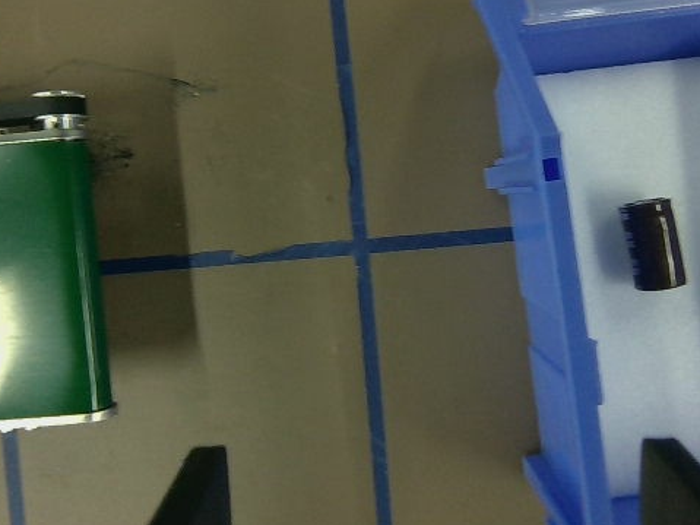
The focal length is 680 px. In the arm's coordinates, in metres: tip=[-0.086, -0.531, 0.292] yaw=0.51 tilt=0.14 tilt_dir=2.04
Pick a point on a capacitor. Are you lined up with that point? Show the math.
Capacitor: pixel (649, 224)
Spot straight below the gripper: (396, 316)
Error right in the picture ≈ 0.145 m
Error up in the picture ≈ 0.056 m
Picture right, in the arm's axes = (cos(yaw), sin(yaw)) = (cos(0.51), sin(0.51)) = (0.873, 0.488)
Picture up, in the arm's axes = (-sin(yaw), cos(yaw)) = (-0.488, 0.873)
Move = error right × picture right + error up × picture up = 0.145 × (0.873, 0.488) + 0.056 × (-0.488, 0.873) = (0.099, 0.120) m
New position = tip + move = (-0.086, -0.531) + (0.099, 0.120) = (0.013, -0.411) m
Length of the move = √(0.099² + 0.120²) = 0.156 m
Lined up (within 0.02 m)? 0.156 ≥ 0.02, so no
